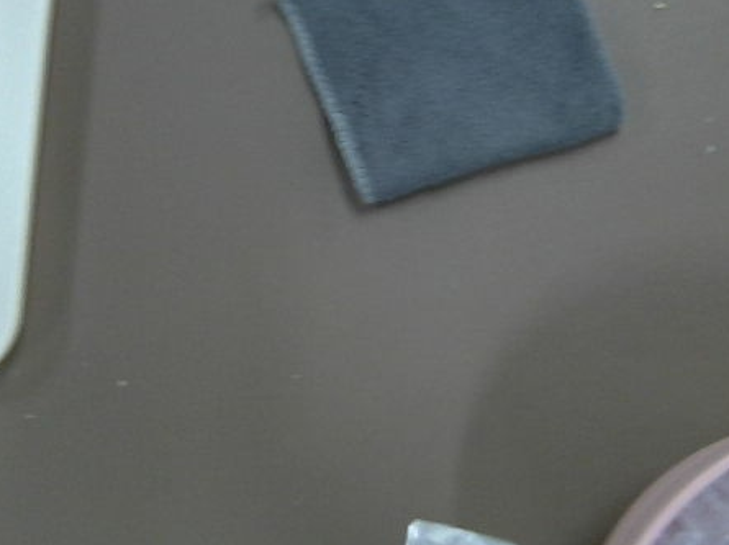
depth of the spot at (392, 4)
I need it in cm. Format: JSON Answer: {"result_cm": 32.7}
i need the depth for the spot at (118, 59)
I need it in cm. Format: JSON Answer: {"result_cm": 33.6}
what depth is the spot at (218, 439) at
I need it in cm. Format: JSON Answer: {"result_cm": 32.8}
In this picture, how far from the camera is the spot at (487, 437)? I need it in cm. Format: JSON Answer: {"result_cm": 32.7}
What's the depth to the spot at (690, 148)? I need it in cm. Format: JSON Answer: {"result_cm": 33.1}
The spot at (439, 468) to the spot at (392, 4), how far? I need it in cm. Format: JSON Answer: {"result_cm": 20.3}
